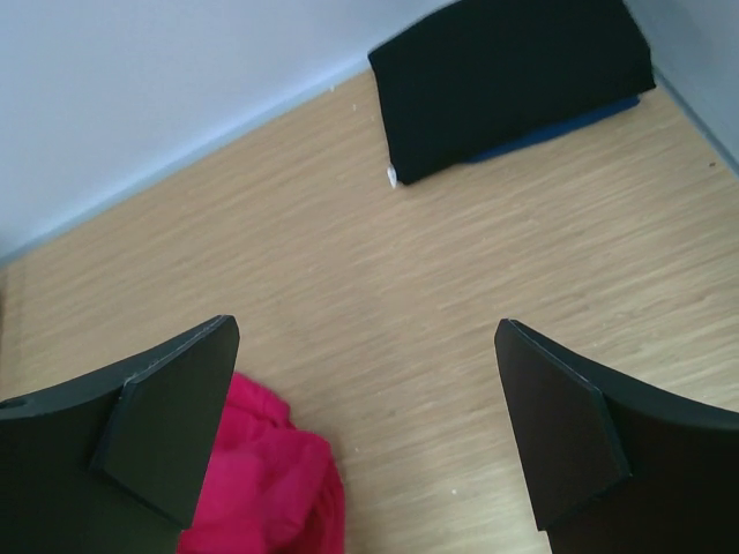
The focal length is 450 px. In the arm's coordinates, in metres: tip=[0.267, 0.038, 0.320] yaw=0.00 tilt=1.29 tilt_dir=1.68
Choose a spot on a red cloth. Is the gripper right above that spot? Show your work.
Red cloth: at (273, 491)
Where the gripper would land: (488, 416)
Error right in the picture ≈ -0.191 m
Error up in the picture ≈ -0.065 m
Picture right, in the arm's axes = (cos(yaw), sin(yaw)) = (cos(0.00), sin(0.00)) = (1.000, 0.000)
Picture up, in the arm's axes = (-sin(yaw), cos(yaw)) = (0.000, 1.000)
Move = error right * picture right + error up * picture up = -0.191 * (1.000, 0.000) + (-0.065) * (0.000, 1.000) = (-0.191, -0.065) m
Target = tip + move = (0.267, 0.038) + (-0.191, -0.065) = (0.076, -0.027) m
Distance to move = sqrt((-0.191)^2 + (-0.065)^2) = 0.202 m
Lined up (within 0.02 m)? 0.202 >= 0.02, so no
